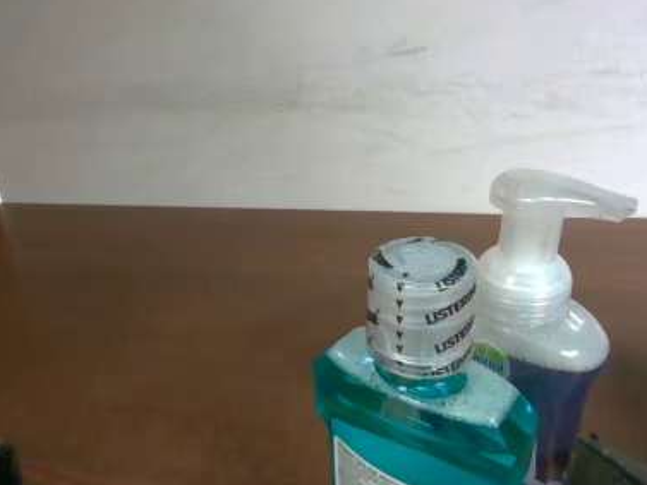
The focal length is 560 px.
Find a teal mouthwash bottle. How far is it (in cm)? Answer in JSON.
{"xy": [431, 420], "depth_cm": 16.6}
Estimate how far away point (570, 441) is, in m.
0.262
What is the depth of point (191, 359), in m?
0.411
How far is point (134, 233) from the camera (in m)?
0.618
